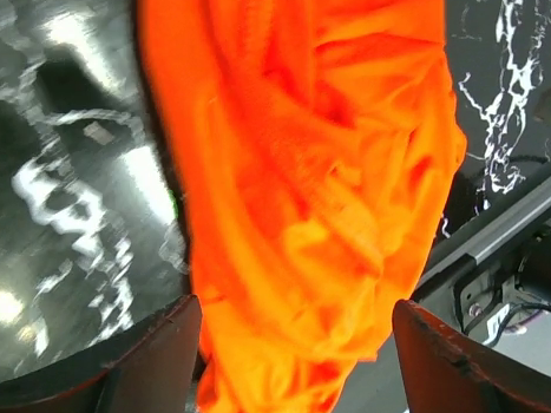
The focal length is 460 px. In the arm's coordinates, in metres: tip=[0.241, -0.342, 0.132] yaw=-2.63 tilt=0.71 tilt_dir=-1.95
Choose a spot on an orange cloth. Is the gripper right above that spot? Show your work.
Orange cloth: pixel (299, 78)
Spot straight below the gripper: (170, 202)
Offset right in the picture ≈ 0.044 m
Offset up in the picture ≈ 0.065 m
Picture right, in the arm's axes = (cos(yaw), sin(yaw)) = (cos(-2.63), sin(-2.63)) = (-0.872, -0.490)
Picture up, in the arm's axes = (-sin(yaw), cos(yaw)) = (0.490, -0.872)
Move = offset right × picture right + offset up × picture up = 0.044 × (-0.872, -0.490) + 0.065 × (0.490, -0.872) = (-0.007, -0.078) m
New position = tip + move = (0.241, -0.342) + (-0.007, -0.078) = (0.234, -0.420) m
Length of the move = √((-0.007)² + (-0.078)²) = 0.078 m
Lined up (within 0.02 m)? 0.078 ≥ 0.02, so no
